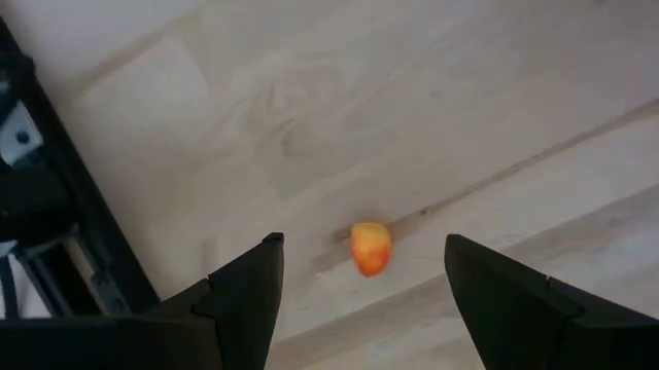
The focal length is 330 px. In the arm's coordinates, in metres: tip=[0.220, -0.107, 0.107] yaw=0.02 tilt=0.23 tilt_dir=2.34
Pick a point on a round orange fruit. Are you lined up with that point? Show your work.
Round orange fruit: pixel (369, 232)
Spot straight below the gripper: (376, 183)
Gap right in the picture ≈ -0.004 m
Gap up in the picture ≈ -0.029 m
Picture right, in the arm's axes = (cos(yaw), sin(yaw)) = (cos(0.02), sin(0.02)) = (1.000, 0.020)
Picture up, in the arm's axes = (-sin(yaw), cos(yaw)) = (-0.020, 1.000)
Move = gap right × picture right + gap up × picture up = -0.004 × (1.000, 0.020) + (-0.029) × (-0.020, 1.000) = (-0.003, -0.029) m
Target = tip + move = (0.220, -0.107) + (-0.003, -0.029) = (0.217, -0.136) m
Length of the move = √((-0.003)² + (-0.029)²) = 0.029 m
Lined up (within 0.02 m)? 0.029 ≥ 0.02, so no
